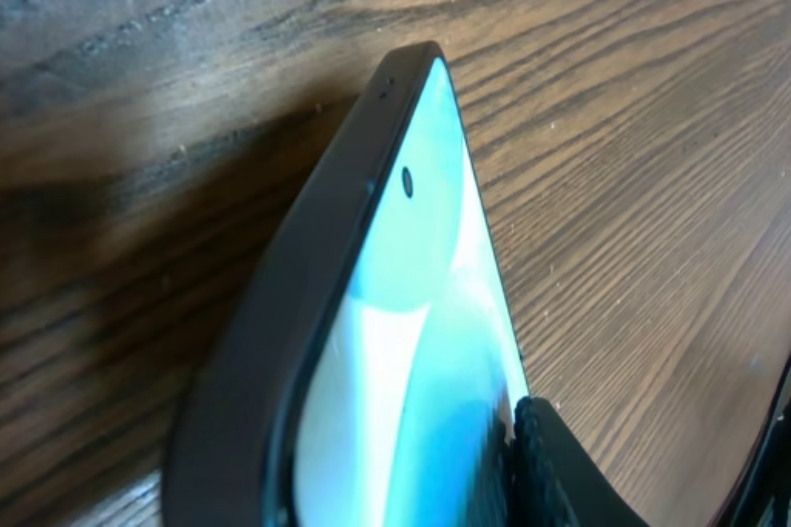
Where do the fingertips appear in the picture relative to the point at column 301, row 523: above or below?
above
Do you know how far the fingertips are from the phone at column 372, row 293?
1.8 in
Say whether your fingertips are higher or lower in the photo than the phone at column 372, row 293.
lower
